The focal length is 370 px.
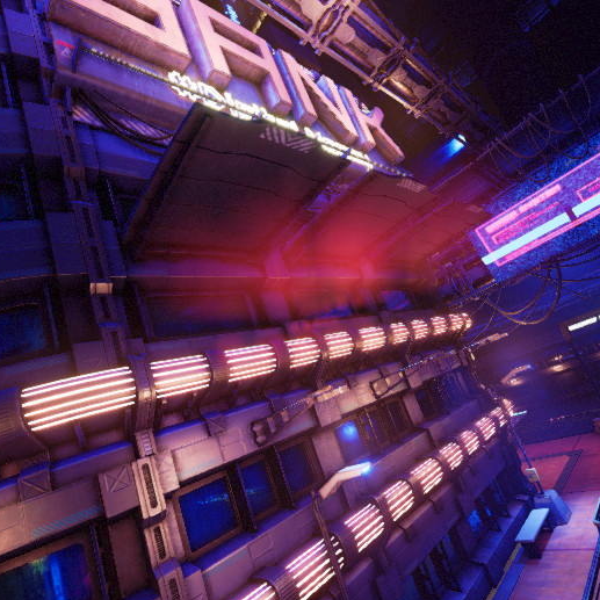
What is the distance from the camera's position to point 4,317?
26.2ft

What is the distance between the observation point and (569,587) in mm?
10263

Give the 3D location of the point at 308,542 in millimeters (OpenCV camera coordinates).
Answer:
(209, 5633, 8362)

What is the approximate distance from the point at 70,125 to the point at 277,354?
24.3 ft

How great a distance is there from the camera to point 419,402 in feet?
49.2

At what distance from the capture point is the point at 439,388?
1637cm

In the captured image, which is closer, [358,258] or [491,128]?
[358,258]

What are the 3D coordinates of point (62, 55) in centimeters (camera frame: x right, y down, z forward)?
(-550, -568, 928)

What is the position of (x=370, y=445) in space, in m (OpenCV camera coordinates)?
(2.35, 4.77, 11.84)

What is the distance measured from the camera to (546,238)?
1974 cm

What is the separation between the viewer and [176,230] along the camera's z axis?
30.7 feet

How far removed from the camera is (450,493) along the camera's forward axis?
12.5 m

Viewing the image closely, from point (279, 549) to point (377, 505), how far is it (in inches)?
107

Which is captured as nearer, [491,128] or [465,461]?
[465,461]

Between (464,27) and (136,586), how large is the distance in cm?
8236

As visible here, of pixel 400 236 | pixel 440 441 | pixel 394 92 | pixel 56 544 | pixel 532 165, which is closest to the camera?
pixel 56 544

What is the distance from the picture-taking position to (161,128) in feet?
37.4

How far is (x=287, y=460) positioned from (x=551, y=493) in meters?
12.1

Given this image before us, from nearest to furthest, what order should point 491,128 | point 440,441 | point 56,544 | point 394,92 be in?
point 56,544 < point 440,441 < point 394,92 < point 491,128

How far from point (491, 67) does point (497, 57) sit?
55.5 inches

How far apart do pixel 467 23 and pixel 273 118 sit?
228ft

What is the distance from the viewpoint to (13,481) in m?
6.53

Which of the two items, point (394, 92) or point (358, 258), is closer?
point (358, 258)
